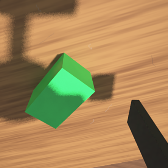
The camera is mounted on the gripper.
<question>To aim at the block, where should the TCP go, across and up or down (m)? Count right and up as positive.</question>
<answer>0.001, 0.011</answer>
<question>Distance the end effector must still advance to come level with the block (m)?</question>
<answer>0.009</answer>
